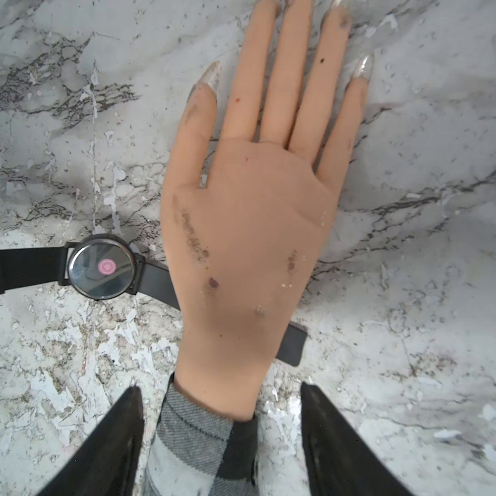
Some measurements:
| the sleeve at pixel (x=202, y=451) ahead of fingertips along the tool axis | 1 cm |
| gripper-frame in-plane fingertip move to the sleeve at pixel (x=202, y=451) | 1 cm to the left / 5 cm down |
